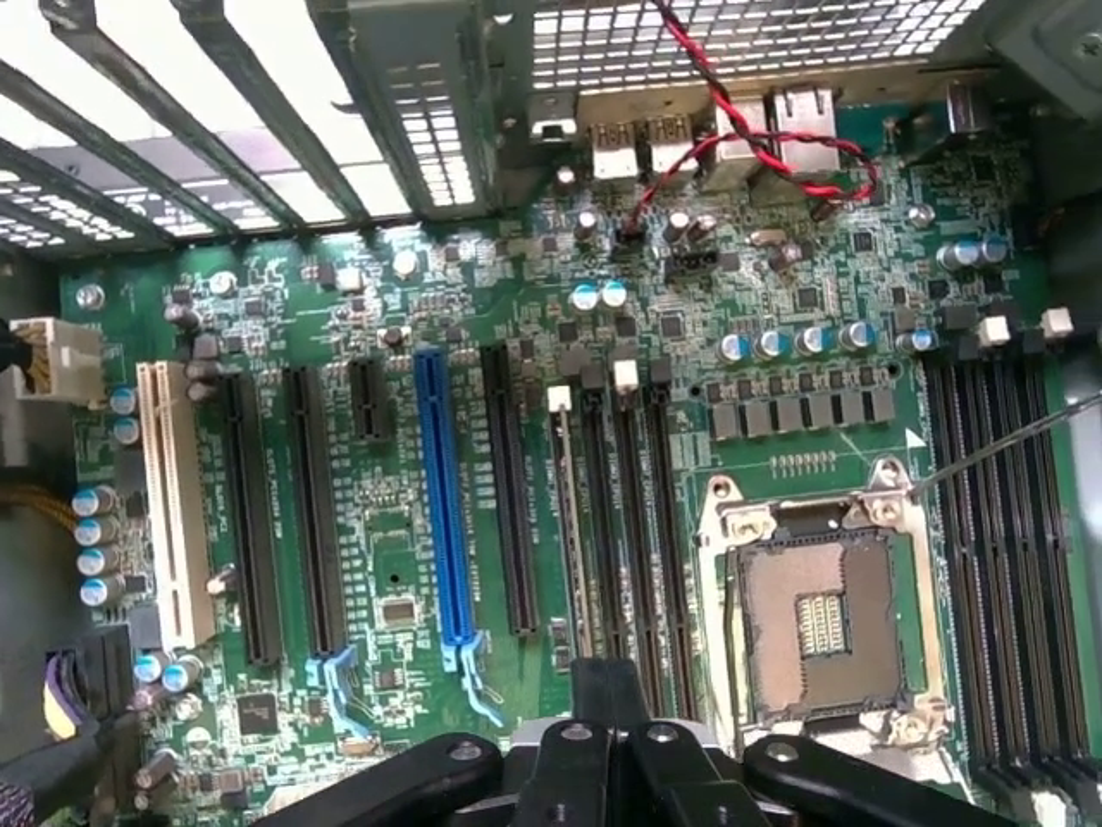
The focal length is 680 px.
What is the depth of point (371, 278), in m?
0.219
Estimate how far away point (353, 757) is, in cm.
21.5
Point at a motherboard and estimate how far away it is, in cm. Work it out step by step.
Position in the image: (403, 469)
Edge pixels: (85, 519), (1067, 453)
Apparent size = sqrt((1067 - 85)^2 + (519 - 453)^2) = 984 px
Physical size: about 31.7 cm
Distance = focal length * physical size / apparent size = 680 * 31.7 / 984 = 21.9 cm
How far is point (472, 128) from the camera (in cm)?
15.9
